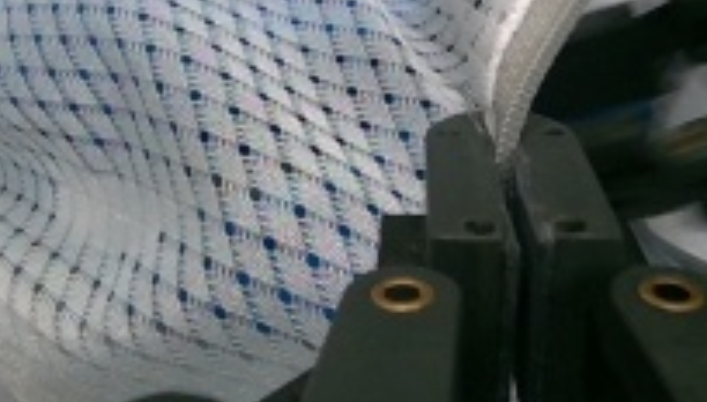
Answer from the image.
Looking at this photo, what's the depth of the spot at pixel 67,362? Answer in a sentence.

Looking through the camera, the spot at pixel 67,362 is about 143 mm away.

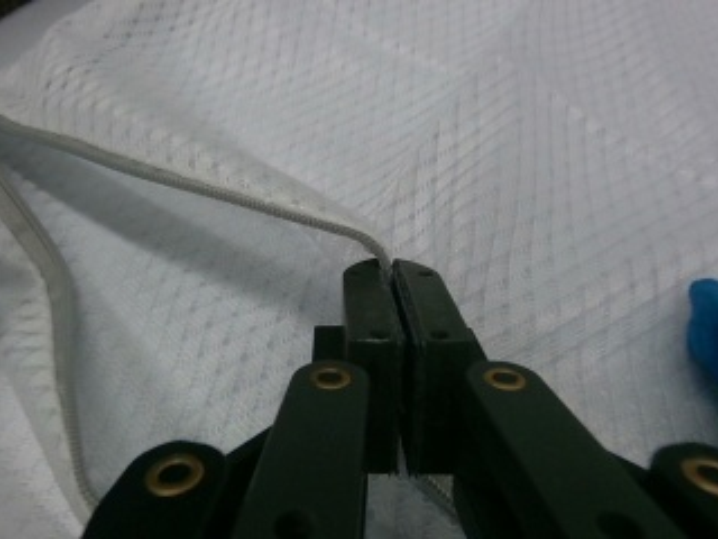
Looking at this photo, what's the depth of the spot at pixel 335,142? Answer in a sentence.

Looking through the camera, the spot at pixel 335,142 is about 155 mm away.

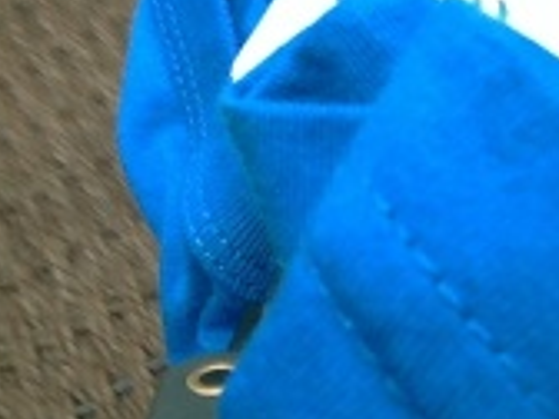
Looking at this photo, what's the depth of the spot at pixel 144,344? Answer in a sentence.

Looking through the camera, the spot at pixel 144,344 is about 212 mm away.

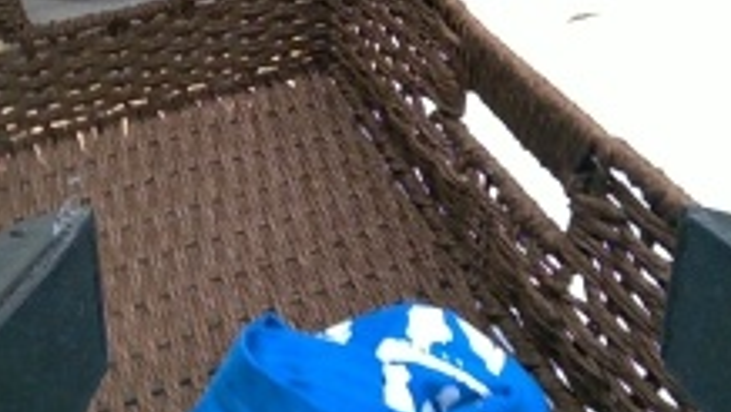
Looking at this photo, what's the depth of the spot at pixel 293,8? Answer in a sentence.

Looking through the camera, the spot at pixel 293,8 is about 416 mm away.

